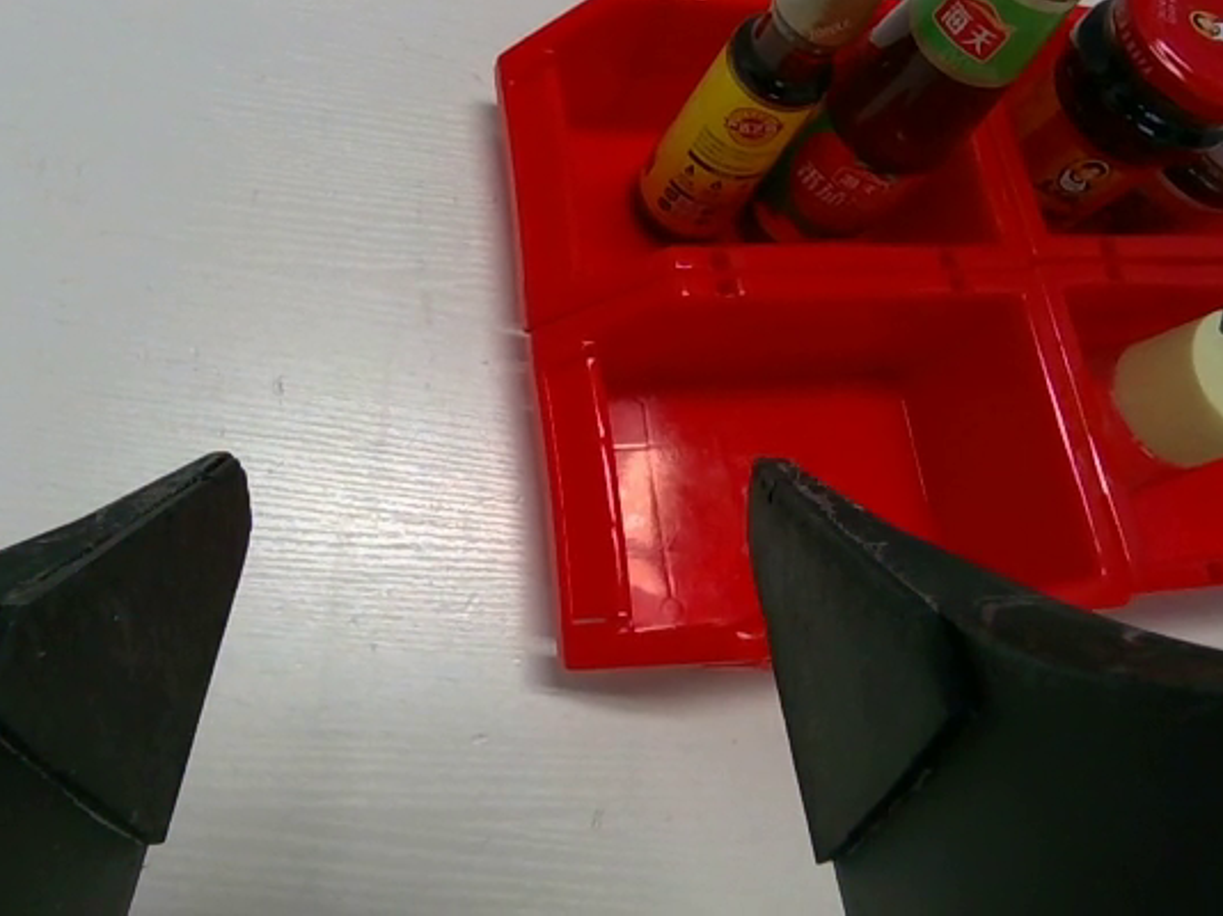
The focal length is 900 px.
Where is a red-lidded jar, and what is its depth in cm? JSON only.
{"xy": [1166, 67], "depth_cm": 28.7}
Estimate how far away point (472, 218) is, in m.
0.368
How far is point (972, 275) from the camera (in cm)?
31.4
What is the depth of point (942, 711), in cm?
7.9
